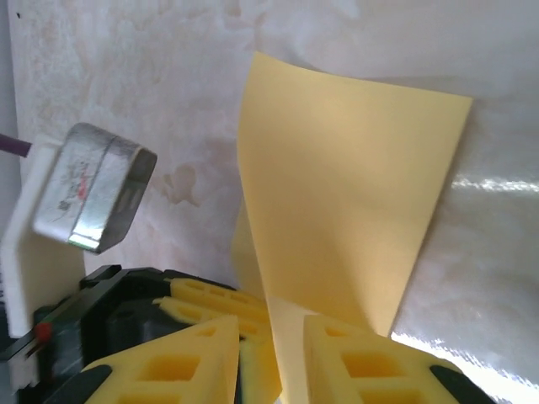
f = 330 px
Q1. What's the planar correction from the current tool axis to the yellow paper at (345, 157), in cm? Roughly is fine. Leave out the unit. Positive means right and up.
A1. (+3, +3)

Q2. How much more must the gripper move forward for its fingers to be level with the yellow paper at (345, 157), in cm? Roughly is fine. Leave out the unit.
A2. 6

